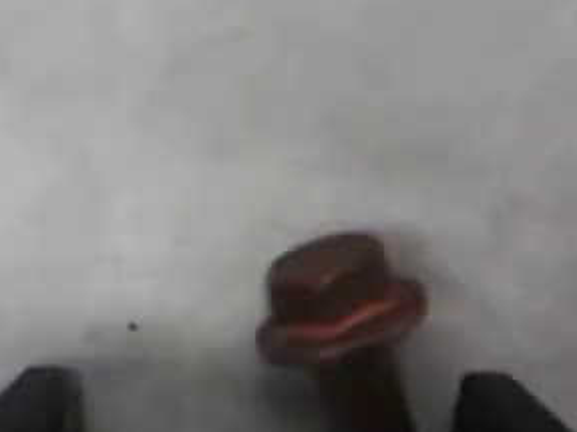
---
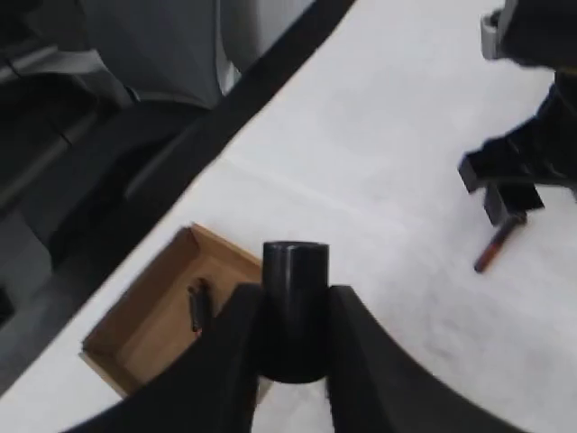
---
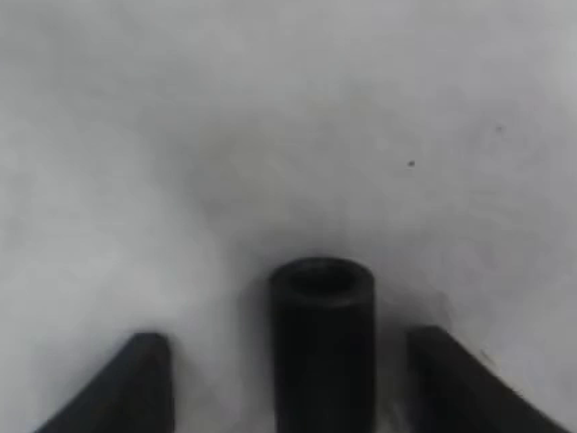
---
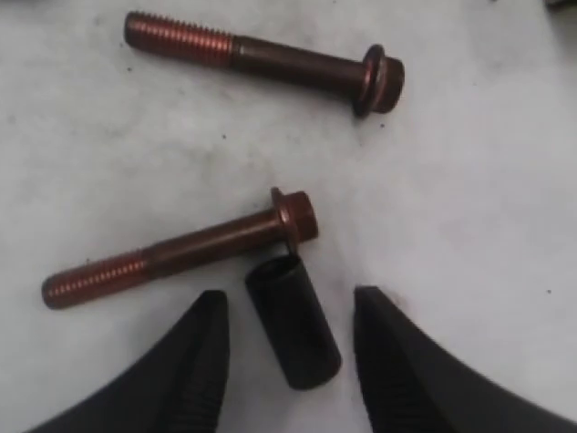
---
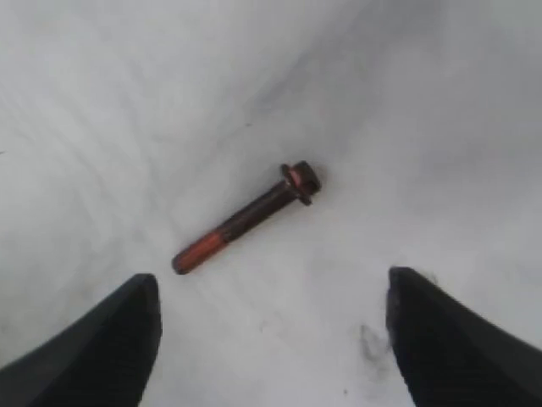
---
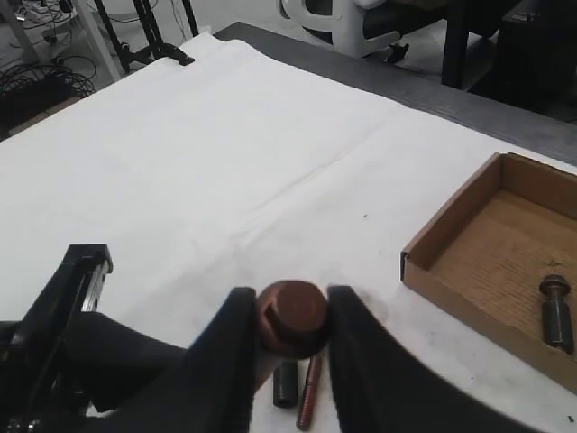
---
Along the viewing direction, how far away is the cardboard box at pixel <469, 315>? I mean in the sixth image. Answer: Roughly 32.8 cm.
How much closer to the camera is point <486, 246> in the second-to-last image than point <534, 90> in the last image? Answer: 131.3 cm.
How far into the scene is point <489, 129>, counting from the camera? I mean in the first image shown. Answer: Roughly 11.9 cm.
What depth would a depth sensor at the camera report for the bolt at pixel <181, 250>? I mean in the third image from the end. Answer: Roughly 12.3 cm.
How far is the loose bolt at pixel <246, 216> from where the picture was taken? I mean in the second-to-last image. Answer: Roughly 19.1 cm.
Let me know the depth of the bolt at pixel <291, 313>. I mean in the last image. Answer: Roughly 10.6 cm.
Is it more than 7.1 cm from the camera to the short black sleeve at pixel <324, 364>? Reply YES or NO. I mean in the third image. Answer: YES.
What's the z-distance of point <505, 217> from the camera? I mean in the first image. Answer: Roughly 12.1 cm.
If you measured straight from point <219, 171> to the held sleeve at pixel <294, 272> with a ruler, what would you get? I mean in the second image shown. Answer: Roughly 44.4 cm.
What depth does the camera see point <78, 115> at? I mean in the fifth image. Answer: Roughly 19.7 cm.
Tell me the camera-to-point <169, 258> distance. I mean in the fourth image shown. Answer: Roughly 12.3 cm.
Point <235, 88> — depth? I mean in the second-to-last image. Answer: Roughly 18.9 cm.
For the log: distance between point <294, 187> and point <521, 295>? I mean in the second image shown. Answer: Roughly 24.5 cm.
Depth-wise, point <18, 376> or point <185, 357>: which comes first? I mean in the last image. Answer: Point <185, 357>.
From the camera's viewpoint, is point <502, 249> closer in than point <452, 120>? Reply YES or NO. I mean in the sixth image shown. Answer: YES.
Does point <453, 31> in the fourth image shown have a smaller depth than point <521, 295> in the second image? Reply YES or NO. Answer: YES.
